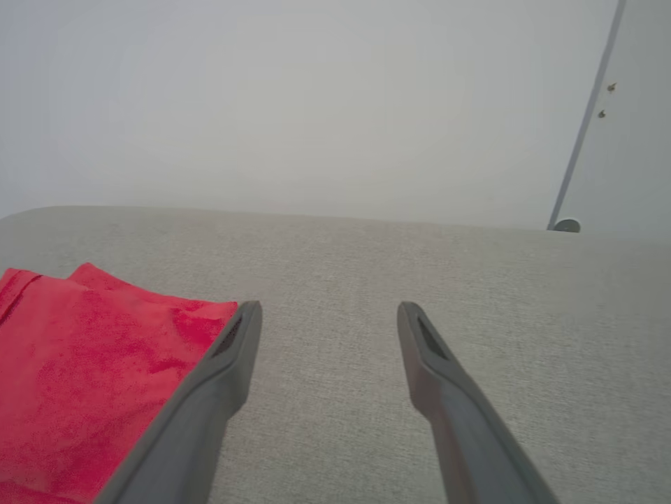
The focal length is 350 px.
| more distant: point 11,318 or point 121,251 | point 121,251 |
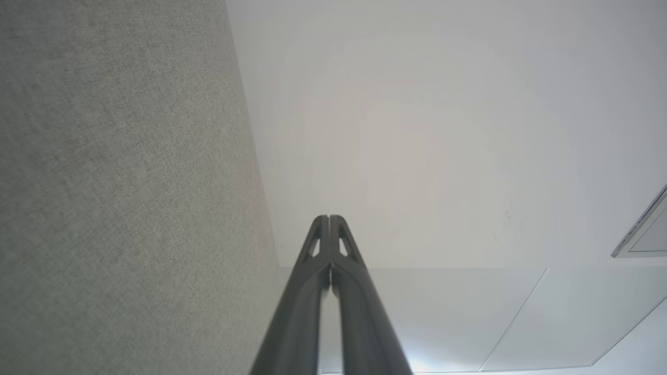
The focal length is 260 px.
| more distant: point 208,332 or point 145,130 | point 208,332 |
